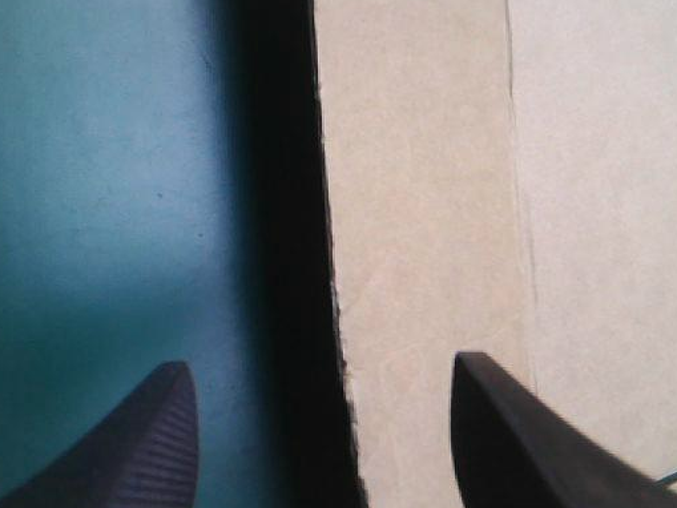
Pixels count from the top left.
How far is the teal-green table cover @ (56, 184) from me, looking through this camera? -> 16.4 centimetres.
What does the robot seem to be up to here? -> The gripper seems to be open close to a brown, cardboard-like item, but the exact task isn't clear from this photo.
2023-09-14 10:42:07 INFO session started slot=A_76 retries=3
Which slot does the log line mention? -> Slot A_76
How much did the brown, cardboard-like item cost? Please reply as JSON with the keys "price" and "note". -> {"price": null, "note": "The photo doesn't show what it cost, so I can't tell."}
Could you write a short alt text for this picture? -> Two dark gripper fingers in front of a flat brown surface and a blue-green one, with a dark strip between them.
